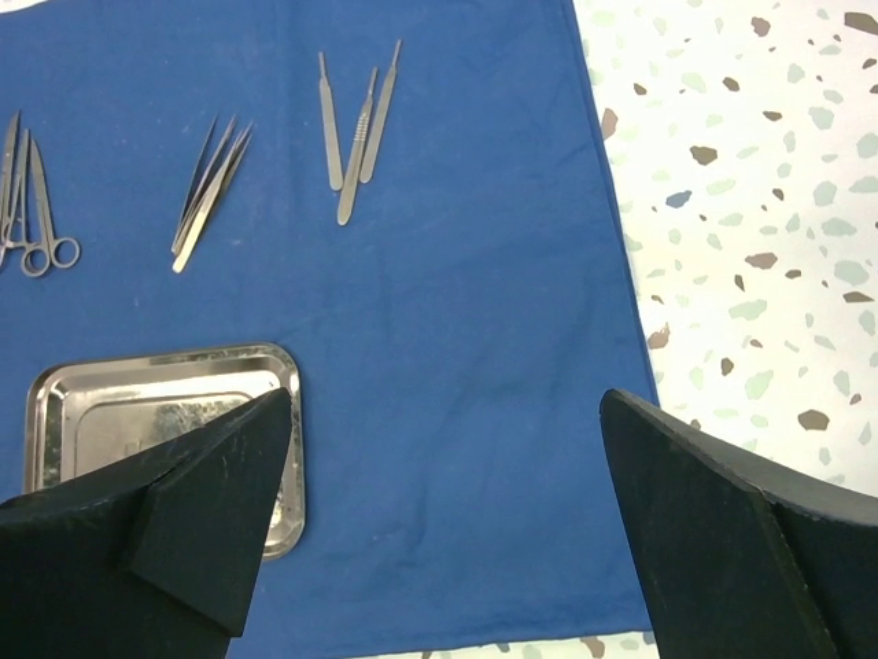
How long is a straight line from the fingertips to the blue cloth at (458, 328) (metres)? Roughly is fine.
about 0.25 metres
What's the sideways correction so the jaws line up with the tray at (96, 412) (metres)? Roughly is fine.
left 0.29 metres
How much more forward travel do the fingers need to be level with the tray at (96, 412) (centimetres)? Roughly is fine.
about 15 centimetres
